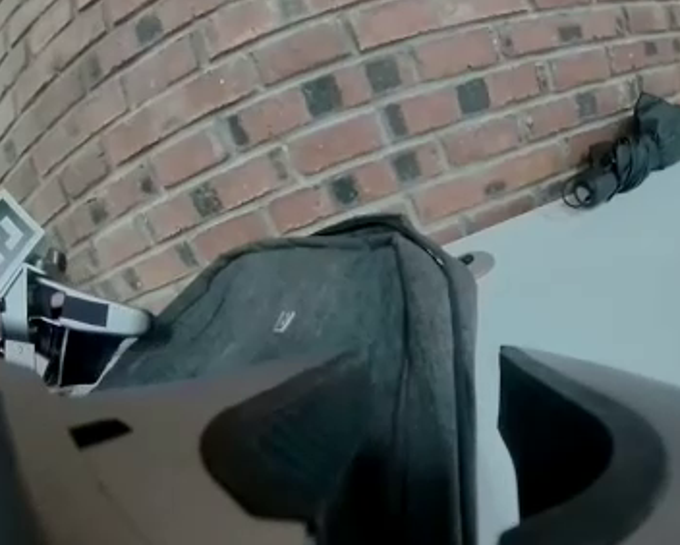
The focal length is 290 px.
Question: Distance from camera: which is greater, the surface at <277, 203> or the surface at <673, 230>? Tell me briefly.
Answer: The surface at <277, 203>, it's more distant.

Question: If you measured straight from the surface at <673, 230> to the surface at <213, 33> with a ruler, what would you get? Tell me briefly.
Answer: That's roughly 57.5cm.

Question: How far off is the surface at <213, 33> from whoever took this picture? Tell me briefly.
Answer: Close to 28.4cm.

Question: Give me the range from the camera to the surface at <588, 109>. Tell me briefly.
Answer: Looks like 27.3cm.

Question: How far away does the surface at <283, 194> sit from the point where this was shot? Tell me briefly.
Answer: It's 37.5cm away.

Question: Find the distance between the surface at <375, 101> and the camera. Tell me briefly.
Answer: 30.9cm from the camera.

